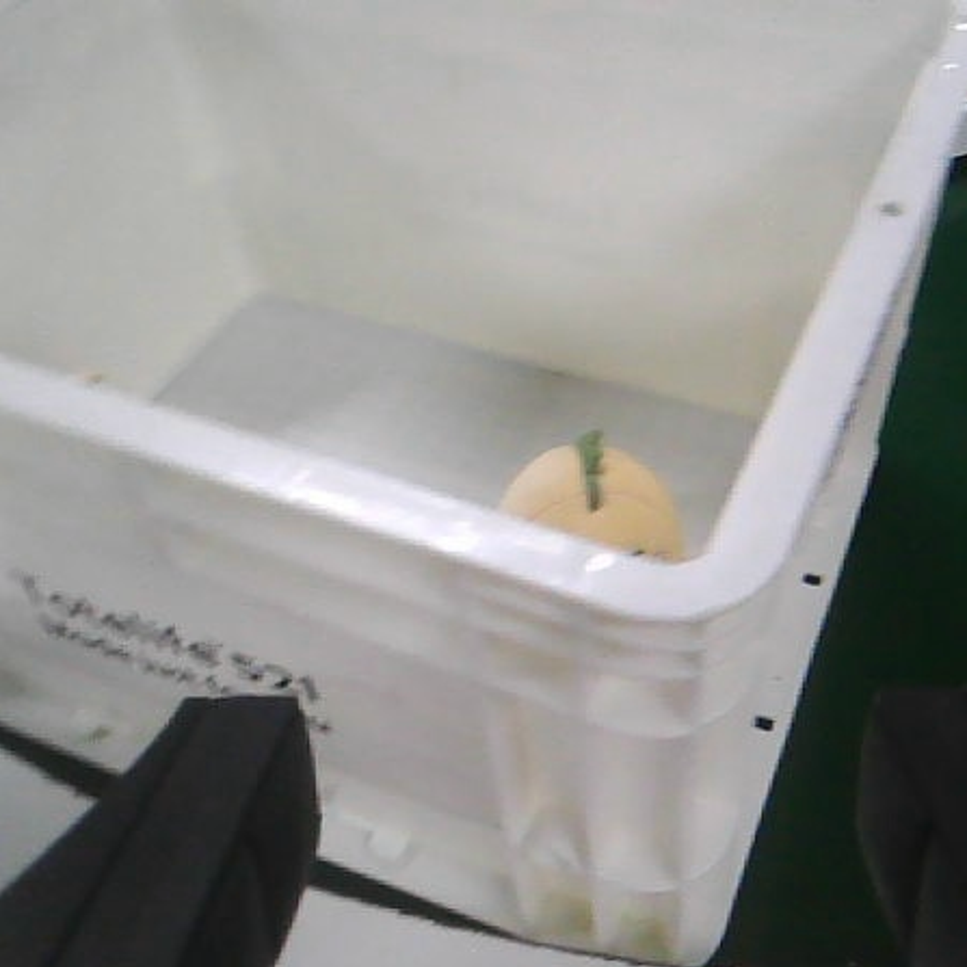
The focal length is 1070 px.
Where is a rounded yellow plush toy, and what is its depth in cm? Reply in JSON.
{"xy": [583, 487], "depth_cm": 40.6}
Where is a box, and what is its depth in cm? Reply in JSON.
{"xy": [262, 275], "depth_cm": 58.7}
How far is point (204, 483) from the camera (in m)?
0.23
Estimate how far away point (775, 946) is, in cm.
35.0
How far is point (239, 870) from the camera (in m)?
0.09
